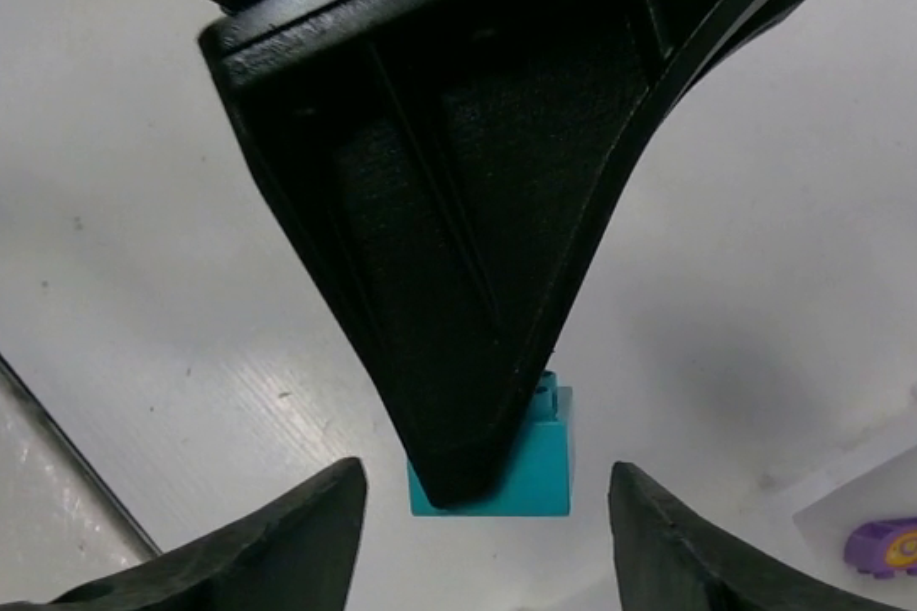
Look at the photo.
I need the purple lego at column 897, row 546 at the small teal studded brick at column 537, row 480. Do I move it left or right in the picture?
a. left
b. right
a.
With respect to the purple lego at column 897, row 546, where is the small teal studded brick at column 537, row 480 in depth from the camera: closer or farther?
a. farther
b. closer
b.
